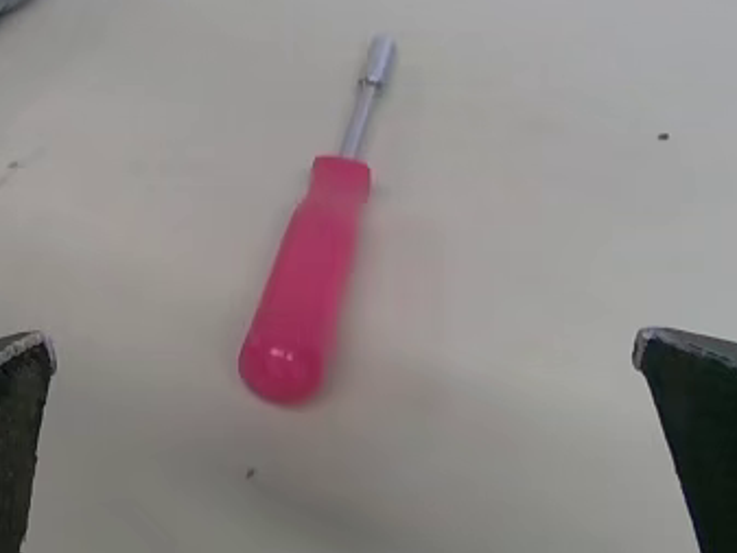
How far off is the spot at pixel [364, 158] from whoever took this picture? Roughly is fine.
0.26m.
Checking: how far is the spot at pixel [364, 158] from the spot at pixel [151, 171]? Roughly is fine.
0.06m.
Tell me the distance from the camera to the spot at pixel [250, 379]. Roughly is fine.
0.20m.
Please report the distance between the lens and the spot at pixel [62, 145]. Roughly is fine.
0.26m.
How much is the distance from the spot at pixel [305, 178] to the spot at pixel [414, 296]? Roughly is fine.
0.05m.
